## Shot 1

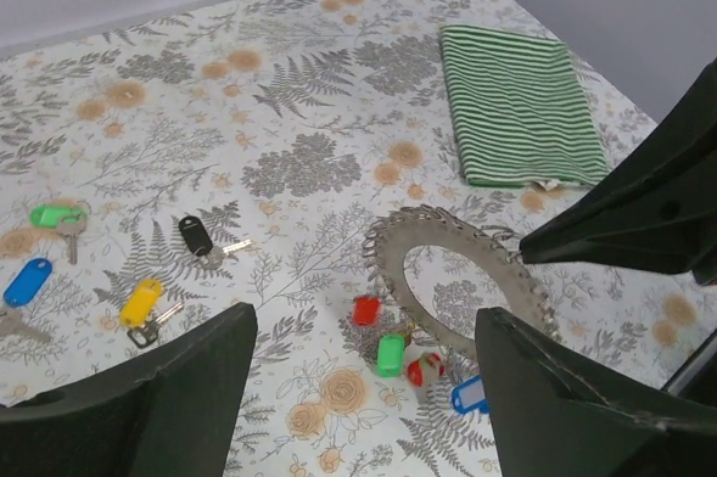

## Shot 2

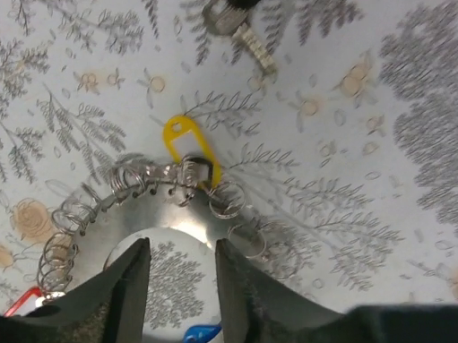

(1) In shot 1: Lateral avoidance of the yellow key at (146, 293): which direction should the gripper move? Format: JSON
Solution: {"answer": "right"}
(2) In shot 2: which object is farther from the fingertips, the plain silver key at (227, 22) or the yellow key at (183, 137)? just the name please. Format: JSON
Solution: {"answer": "plain silver key"}
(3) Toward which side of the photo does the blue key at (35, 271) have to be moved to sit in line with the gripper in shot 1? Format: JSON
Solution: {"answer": "right"}
